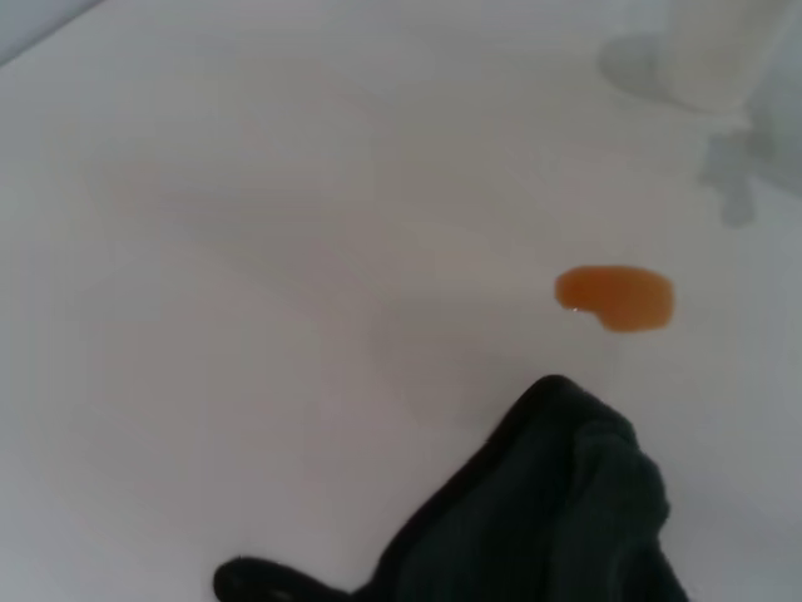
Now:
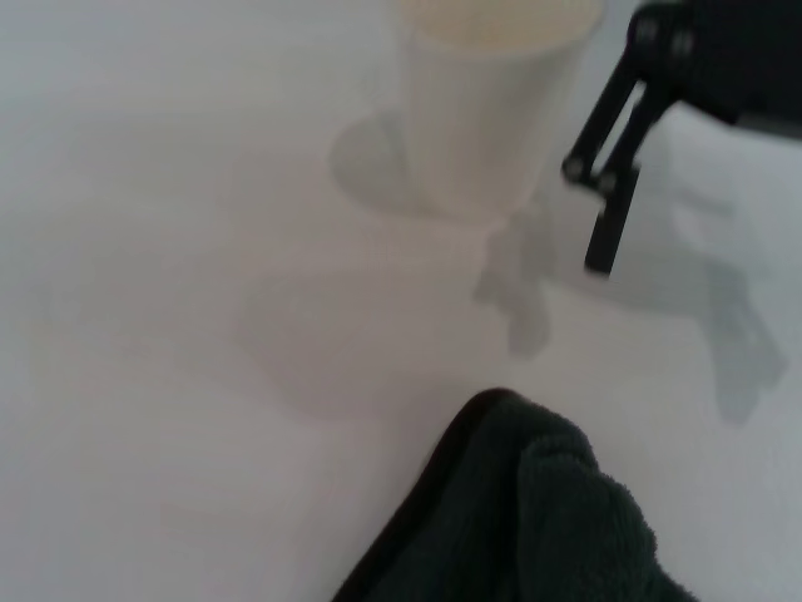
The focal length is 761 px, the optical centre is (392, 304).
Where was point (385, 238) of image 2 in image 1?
[632, 107]
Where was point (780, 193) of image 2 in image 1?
out of view
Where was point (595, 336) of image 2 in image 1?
[781, 191]
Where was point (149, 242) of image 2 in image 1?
[467, 83]
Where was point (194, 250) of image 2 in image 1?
[497, 92]
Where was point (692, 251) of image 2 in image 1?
out of view
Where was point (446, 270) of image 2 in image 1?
[675, 134]
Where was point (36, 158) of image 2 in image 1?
[393, 21]
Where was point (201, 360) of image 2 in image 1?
[498, 154]
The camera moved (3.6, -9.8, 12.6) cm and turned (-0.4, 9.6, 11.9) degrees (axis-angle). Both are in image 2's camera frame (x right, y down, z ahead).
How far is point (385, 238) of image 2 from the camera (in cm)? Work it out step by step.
Same point in image 1: (632, 107)
Lens distortion: small
Corrected for the turn = (632, 107) rotated by (0.4, -9.6, -11.9) degrees = (455, 77)
Shift in y = 77 - 238 = -161 px
Pixels from centre = 77 - 304 = -227 px
Depth = (focal length * move down - pixels from centre * move ahead) / shift = (761 * (-9.8) - (-227) * 12.6) / (-161) = (-7457.8 - (-2860.2)) / (-161) = -4597.6 / (-161) = 28.6 cm
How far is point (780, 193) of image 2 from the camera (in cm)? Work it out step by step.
Same point in image 1: out of view, so can't triangulate
Depth: about 31.8 cm
